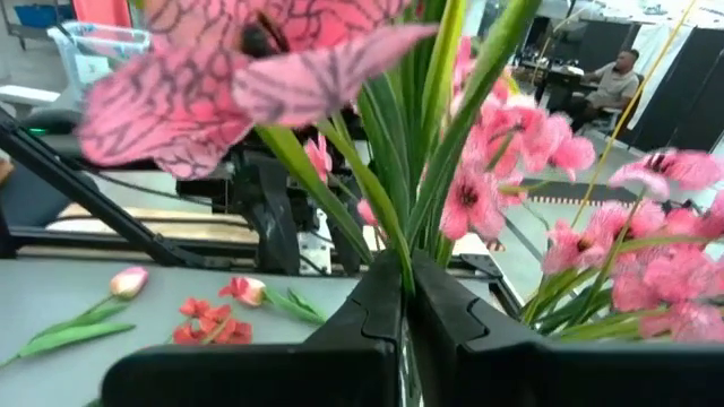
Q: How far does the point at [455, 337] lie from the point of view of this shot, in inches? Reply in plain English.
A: Looking through the camera, the point at [455, 337] is about 2.4 inches away.
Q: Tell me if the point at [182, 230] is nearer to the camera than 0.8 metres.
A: yes
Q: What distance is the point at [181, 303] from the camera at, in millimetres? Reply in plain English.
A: In this image, the depth of the point at [181, 303] is roughly 474 millimetres.
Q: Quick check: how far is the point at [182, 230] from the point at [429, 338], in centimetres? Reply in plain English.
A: A string stretched from the point at [182, 230] to the point at [429, 338] would measure 61.1 centimetres.
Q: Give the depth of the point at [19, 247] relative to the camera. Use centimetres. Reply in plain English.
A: Relative to the camera, the point at [19, 247] sits at a depth of 50.2 centimetres.
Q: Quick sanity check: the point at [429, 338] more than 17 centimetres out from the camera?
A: no
